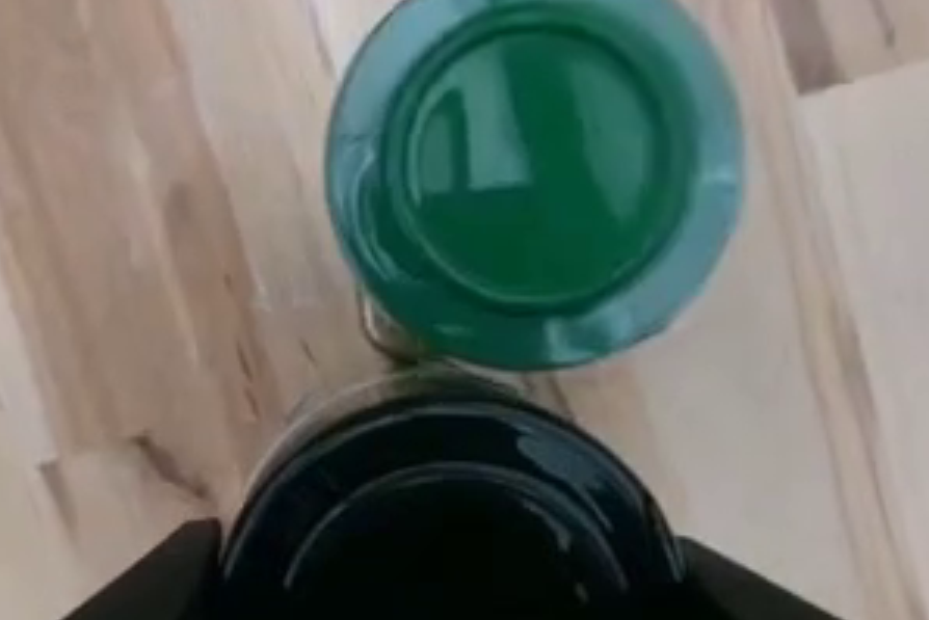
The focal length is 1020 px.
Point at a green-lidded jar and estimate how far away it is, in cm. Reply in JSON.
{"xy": [534, 166], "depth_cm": 10.8}
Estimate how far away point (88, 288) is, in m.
0.220
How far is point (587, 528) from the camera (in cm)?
9.1
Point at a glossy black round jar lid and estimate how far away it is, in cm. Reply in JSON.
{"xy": [450, 562], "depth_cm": 9.1}
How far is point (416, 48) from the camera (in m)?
0.107
